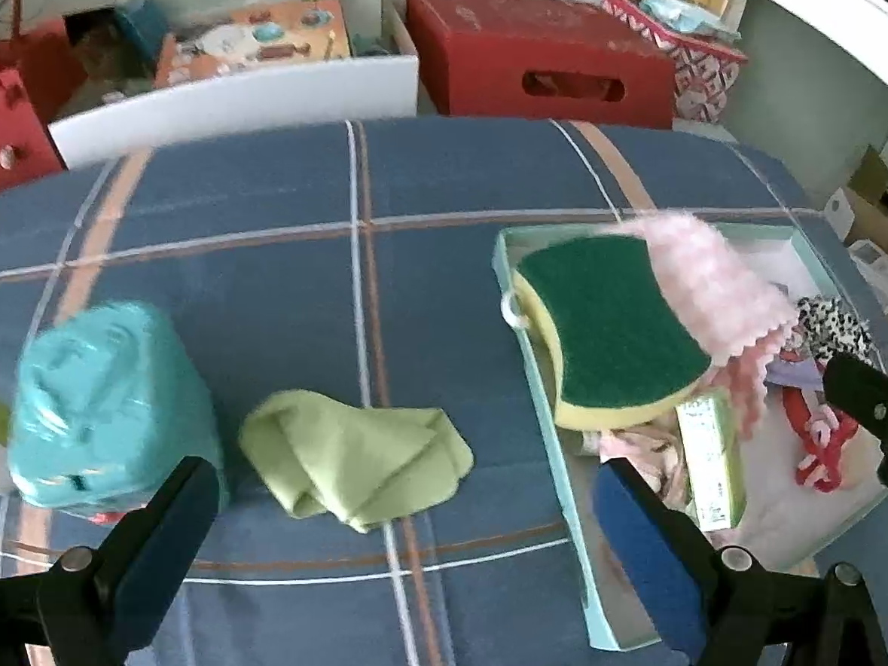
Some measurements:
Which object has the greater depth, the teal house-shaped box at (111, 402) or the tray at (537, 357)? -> tray
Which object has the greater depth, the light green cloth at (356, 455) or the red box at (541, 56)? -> red box
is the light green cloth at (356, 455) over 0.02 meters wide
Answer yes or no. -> yes
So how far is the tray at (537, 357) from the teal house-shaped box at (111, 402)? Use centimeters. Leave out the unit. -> 18.7
